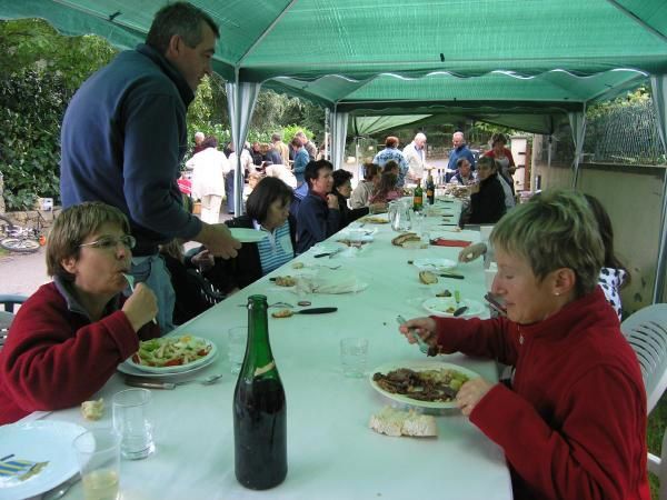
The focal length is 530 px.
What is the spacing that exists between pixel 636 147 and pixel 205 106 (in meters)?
12.8

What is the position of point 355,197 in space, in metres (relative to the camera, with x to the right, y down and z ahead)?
(0.29, -0.71, 7.12)

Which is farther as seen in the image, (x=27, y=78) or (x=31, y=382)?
(x=27, y=78)

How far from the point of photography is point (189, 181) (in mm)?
11516

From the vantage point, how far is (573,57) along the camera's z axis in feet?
17.7

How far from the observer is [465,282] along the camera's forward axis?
256cm

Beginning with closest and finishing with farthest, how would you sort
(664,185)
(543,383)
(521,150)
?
(543,383) → (664,185) → (521,150)

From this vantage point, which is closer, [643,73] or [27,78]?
[643,73]

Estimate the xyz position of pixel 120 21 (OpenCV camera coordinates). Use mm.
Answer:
(-1507, -1617, 3736)

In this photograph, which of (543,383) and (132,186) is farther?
(132,186)

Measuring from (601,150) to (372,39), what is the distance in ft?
15.7

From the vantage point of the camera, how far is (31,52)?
762 cm

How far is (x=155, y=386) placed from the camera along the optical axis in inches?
52.6

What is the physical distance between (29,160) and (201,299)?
687 centimetres

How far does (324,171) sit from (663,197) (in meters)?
3.22

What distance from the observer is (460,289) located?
2426 mm

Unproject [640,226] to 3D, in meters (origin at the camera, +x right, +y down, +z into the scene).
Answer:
(3.50, -0.27, 6.01)

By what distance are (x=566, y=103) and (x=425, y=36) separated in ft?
17.2

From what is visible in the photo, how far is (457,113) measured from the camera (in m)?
11.0

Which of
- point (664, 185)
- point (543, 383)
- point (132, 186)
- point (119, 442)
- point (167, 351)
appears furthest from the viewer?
point (664, 185)

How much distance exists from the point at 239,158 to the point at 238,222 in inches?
106

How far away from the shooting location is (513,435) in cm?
101

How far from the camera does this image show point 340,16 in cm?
491
